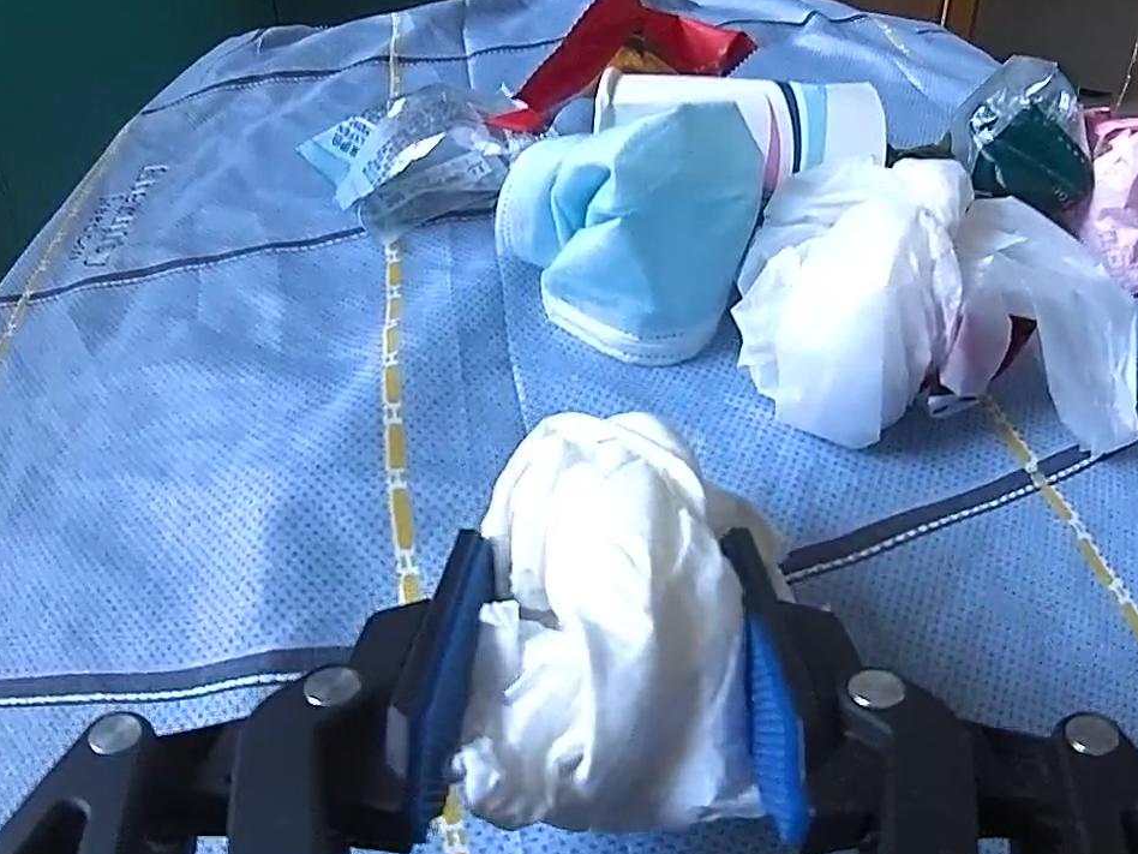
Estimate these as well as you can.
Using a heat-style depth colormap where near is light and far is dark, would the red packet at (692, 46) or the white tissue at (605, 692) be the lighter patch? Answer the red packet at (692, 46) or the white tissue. the white tissue
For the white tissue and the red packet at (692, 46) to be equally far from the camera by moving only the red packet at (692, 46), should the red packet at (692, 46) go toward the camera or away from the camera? toward the camera
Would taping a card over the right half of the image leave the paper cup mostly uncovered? no
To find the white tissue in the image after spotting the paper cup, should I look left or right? left
